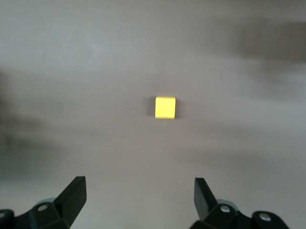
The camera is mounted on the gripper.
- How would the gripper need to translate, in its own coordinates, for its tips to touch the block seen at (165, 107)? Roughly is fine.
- right 43 mm; up 43 mm; forward 316 mm
